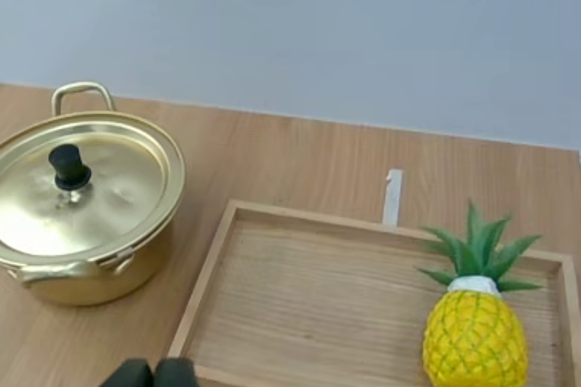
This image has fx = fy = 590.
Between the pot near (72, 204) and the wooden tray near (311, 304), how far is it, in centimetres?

18.6

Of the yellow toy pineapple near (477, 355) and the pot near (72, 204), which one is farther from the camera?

pot

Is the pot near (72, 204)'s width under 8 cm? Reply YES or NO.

NO

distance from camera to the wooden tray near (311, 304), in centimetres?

42.6

